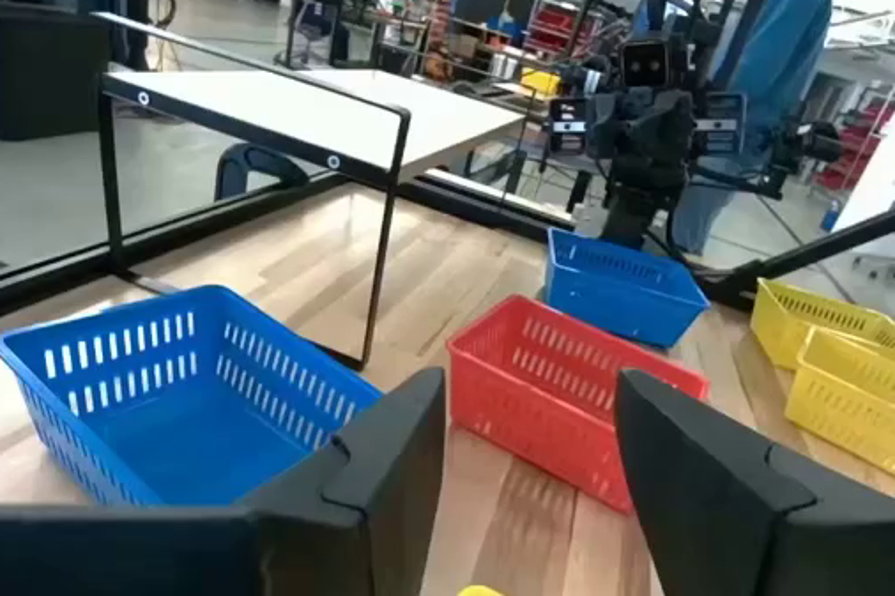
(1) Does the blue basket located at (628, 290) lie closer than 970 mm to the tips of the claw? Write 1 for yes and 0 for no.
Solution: 1
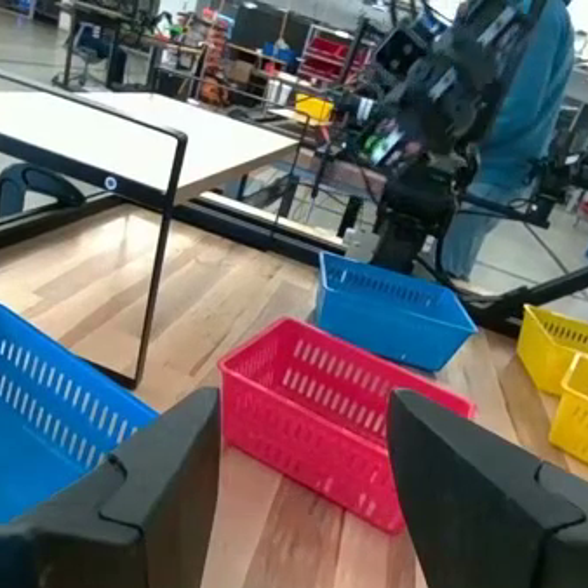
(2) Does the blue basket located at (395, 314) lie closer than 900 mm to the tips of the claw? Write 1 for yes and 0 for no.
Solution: 1
